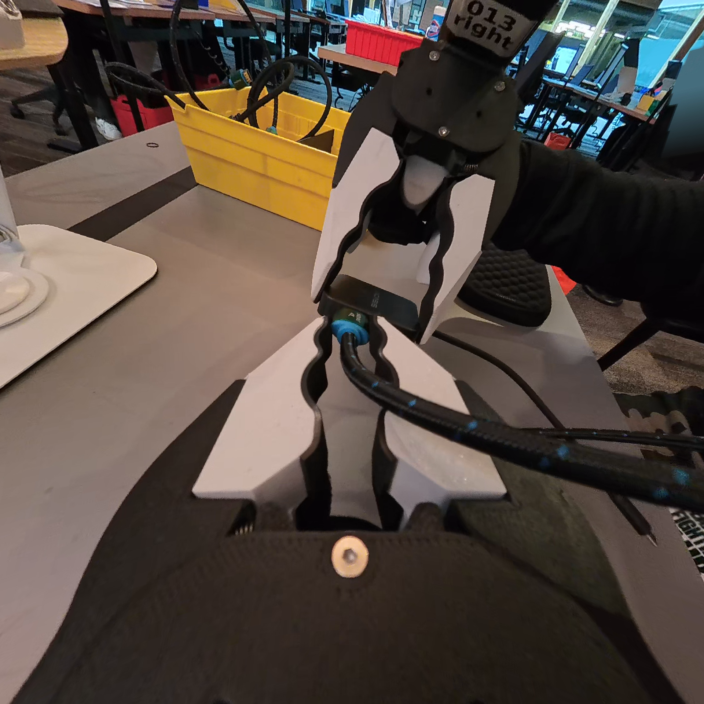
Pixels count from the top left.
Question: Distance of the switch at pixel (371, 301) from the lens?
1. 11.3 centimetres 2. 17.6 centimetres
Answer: 2

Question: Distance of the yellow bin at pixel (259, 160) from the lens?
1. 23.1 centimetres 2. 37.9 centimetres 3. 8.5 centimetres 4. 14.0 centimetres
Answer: 2

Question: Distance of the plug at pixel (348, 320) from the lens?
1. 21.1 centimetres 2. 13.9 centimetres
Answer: 2

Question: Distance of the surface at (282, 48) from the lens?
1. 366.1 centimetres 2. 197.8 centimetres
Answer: 1

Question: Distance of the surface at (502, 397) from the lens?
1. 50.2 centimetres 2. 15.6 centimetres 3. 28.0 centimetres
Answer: 3

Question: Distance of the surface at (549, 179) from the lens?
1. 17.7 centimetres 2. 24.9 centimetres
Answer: 2

